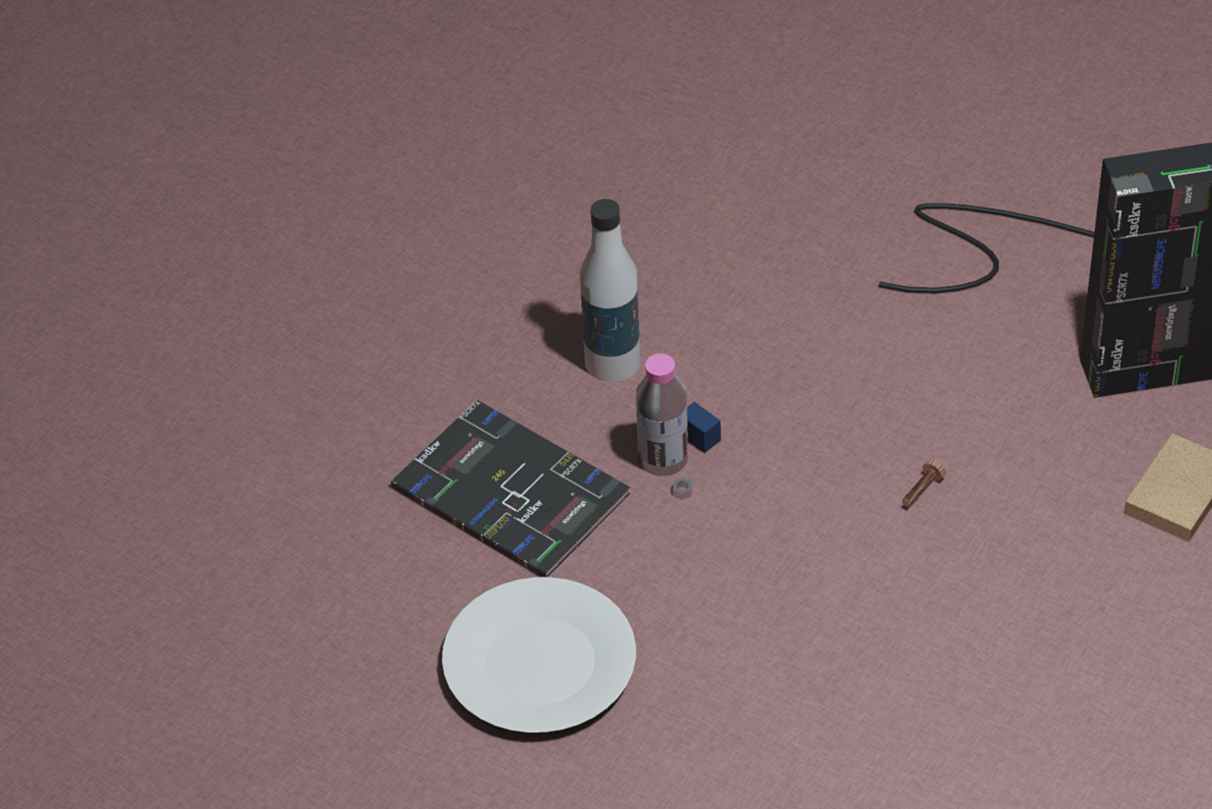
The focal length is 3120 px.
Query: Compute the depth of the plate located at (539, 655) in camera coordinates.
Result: 310 cm
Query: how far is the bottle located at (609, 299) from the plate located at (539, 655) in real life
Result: 40 cm
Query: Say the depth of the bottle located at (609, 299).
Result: 325 cm
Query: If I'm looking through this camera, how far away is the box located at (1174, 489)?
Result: 319 cm
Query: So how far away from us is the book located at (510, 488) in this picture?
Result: 324 cm
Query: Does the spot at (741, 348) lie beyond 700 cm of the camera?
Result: no
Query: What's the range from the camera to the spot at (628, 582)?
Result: 317 cm
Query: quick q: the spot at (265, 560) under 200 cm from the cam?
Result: no
